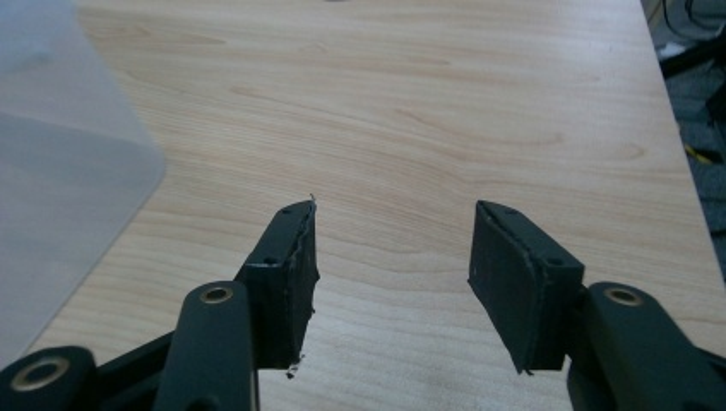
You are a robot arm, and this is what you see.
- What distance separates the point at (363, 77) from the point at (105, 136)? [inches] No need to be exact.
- Best guess: 6 inches.
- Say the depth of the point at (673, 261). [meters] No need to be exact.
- Maybe 0.17 meters.
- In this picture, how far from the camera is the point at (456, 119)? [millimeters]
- Roughly 227 millimeters from the viewpoint.
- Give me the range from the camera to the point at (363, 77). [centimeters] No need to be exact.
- The point at (363, 77) sits about 26 centimeters away.
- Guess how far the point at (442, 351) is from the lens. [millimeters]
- It's about 149 millimeters away.
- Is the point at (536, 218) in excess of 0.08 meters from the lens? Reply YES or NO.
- YES
